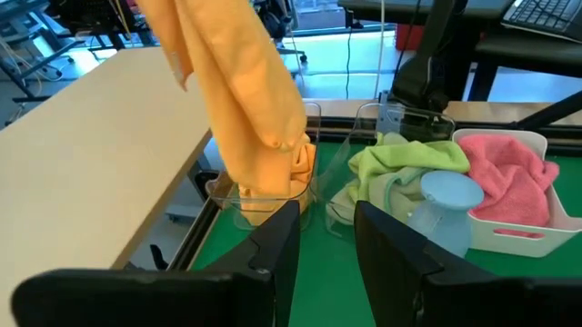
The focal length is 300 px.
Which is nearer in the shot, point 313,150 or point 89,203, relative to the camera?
point 313,150

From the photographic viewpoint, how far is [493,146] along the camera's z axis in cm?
46.3

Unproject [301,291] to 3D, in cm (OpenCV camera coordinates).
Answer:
(1.1, 18.3, 43.2)

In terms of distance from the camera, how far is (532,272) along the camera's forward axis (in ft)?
1.316

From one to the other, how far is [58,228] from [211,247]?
328mm

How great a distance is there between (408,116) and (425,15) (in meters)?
0.423

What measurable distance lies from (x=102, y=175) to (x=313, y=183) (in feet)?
1.637

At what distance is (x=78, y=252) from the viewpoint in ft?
1.726

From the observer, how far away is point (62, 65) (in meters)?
3.771

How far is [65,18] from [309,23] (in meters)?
2.159

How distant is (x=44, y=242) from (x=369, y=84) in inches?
91.22

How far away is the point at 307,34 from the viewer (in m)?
3.195

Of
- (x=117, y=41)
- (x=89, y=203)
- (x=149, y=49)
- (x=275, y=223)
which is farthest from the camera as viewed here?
(x=117, y=41)

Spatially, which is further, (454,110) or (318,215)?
(454,110)

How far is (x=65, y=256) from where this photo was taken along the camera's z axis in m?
0.522

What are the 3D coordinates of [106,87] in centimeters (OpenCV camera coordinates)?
(-66.2, -28.1, 103.3)

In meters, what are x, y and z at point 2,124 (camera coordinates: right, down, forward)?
(-2.969, -0.427, 2.973)

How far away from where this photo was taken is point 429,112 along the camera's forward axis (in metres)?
0.527

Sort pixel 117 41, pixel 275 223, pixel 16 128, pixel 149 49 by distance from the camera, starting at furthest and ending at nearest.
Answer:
pixel 117 41 > pixel 149 49 > pixel 16 128 > pixel 275 223

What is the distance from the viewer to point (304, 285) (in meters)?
0.438

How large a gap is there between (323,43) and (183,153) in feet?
9.110

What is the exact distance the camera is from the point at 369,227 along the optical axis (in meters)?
0.087

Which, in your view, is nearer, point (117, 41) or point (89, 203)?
point (89, 203)
